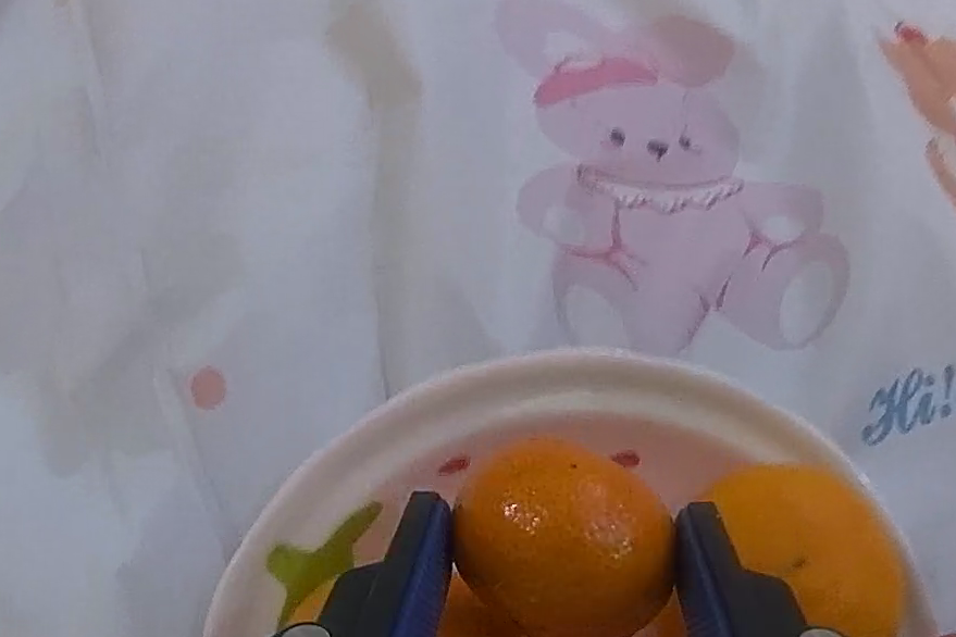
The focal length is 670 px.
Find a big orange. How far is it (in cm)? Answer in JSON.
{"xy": [565, 540], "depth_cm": 10.4}
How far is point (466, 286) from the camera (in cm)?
18.7
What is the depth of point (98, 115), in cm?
17.5
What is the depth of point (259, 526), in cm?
13.9
